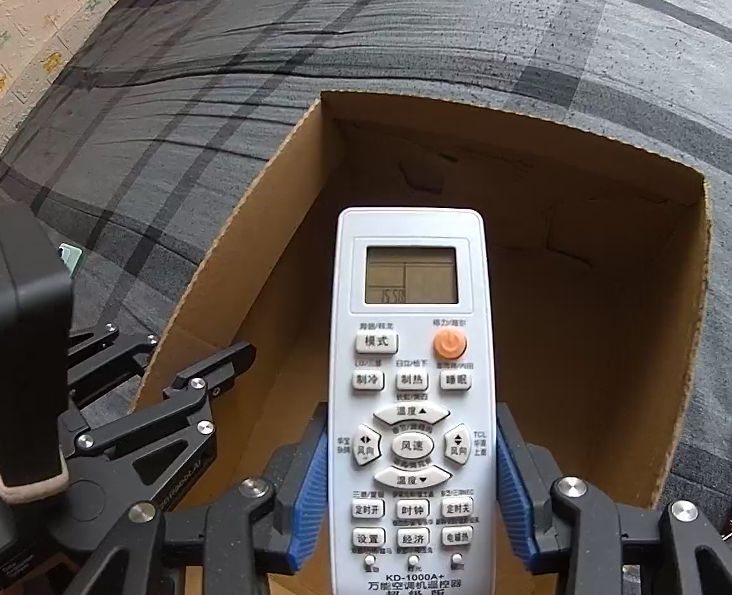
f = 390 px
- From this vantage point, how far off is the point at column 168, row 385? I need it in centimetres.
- Looks like 17.2 cm.
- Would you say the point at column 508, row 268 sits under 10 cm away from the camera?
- no
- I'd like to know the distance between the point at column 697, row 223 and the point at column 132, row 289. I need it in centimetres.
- Looks like 43.3 cm.
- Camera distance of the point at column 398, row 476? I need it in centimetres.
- Looks like 9.2 cm.
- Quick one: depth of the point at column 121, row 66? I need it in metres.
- Somewhere near 0.629 m.
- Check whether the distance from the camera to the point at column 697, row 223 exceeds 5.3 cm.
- yes
